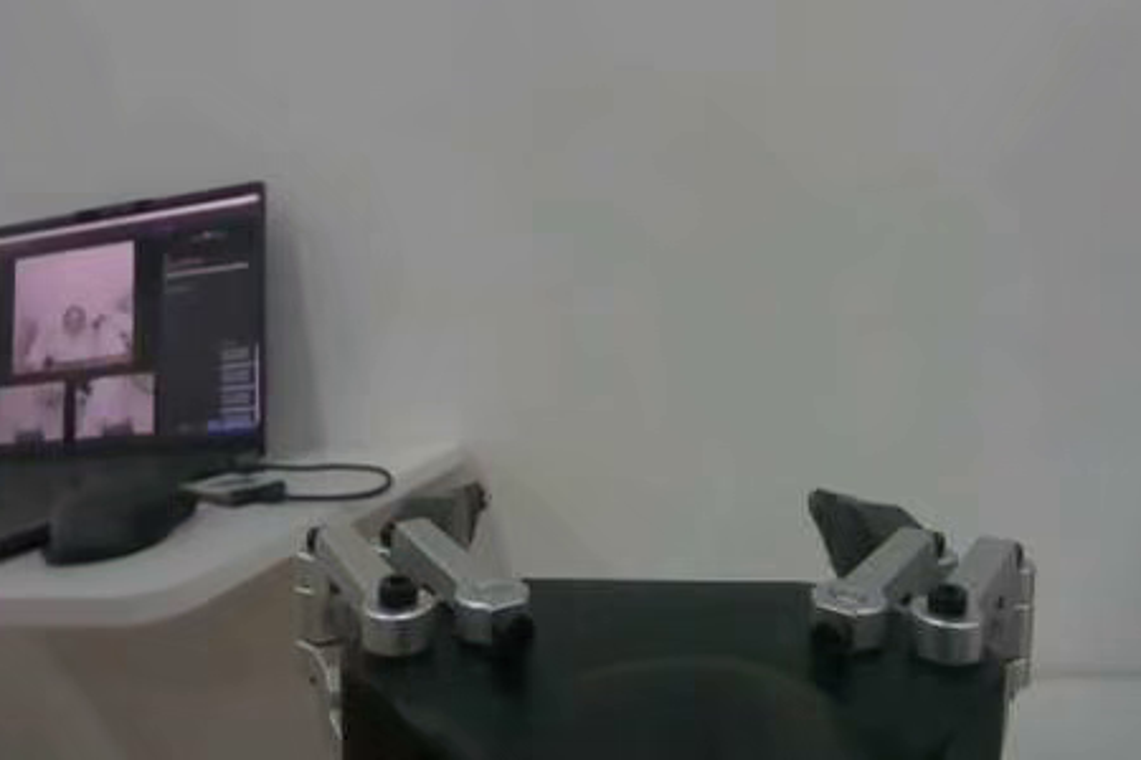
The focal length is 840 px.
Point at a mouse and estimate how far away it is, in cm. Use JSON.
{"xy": [115, 518], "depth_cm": 47.5}
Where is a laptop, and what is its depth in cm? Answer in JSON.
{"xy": [120, 290], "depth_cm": 78.0}
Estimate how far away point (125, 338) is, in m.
0.770
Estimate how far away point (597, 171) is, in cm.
69.6
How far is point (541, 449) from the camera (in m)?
0.702
